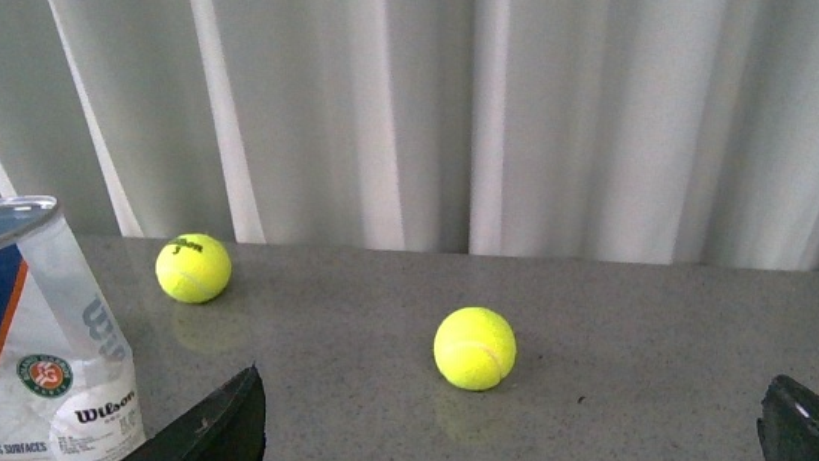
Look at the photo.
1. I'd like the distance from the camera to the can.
0.299 meters
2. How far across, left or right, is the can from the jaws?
left: 0.210 meters
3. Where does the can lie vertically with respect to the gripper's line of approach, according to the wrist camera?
down: 0.142 meters
